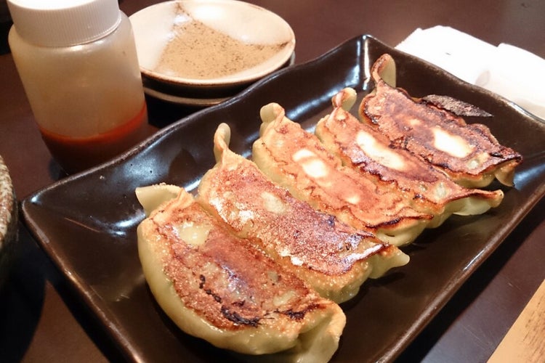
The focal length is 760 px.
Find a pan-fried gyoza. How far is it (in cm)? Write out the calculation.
Pixel: (331, 181)
Edge pixels: (260, 133), (416, 235)
Size in the image = sqrt((416 - 260)**2 + (235 - 133)**2) = 186 px
Real size ~ 7.6 cm
Distance from the camera = focal length * real size / size in the image = 760 * 7.6 / 186 = 31.1 cm
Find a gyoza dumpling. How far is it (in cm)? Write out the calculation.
Pixel: (291, 226)
Edge pixels: (208, 171), (378, 276)
Size in the image = sqrt((378 - 208)**2 + (276 - 171)**2) = 200 px
Real size ~ 7.6 cm
Distance from the camera = focal length * real size / size in the image = 760 * 7.6 / 200 = 28.9 cm
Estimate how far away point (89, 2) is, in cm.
28.1
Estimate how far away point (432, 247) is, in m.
0.309
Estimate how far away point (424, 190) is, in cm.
31.1
